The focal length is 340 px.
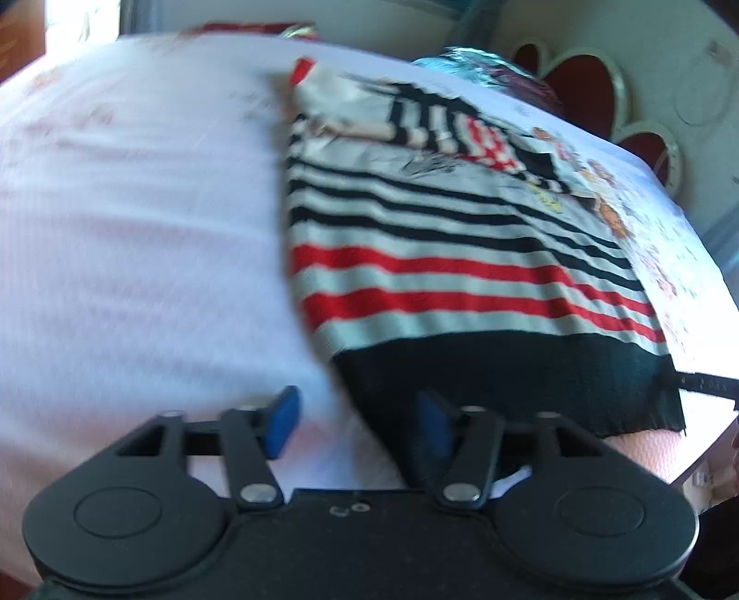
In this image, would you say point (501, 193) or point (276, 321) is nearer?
point (276, 321)

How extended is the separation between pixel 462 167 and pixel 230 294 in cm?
29.7

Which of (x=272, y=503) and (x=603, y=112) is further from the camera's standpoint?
(x=603, y=112)

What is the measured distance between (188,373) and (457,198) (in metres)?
0.28

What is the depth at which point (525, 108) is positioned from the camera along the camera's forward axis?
0.68 metres

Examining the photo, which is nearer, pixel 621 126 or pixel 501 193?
pixel 501 193

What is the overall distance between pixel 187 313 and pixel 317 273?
0.08m

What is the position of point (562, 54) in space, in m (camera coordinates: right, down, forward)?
(1.117, -1.432, 1.235)

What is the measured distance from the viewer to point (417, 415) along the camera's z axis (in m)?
0.17

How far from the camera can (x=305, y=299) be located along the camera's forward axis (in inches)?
7.71

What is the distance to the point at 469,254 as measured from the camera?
10.45 inches

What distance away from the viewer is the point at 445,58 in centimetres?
128.5

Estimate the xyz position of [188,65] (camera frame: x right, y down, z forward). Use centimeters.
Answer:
(-26.0, -37.6, 37.0)

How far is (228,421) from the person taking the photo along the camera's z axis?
0.297 feet

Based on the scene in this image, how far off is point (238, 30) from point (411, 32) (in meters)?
1.01

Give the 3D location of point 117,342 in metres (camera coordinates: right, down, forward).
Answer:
(-0.129, 0.015, 0.150)

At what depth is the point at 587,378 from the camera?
22.4 cm

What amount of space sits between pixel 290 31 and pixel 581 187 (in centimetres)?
160.8

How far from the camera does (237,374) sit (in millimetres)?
163

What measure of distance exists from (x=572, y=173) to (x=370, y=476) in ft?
1.87

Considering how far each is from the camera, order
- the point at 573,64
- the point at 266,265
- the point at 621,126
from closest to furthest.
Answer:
the point at 266,265, the point at 621,126, the point at 573,64

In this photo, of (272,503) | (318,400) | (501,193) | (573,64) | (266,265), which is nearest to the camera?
(272,503)

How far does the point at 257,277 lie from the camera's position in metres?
0.20
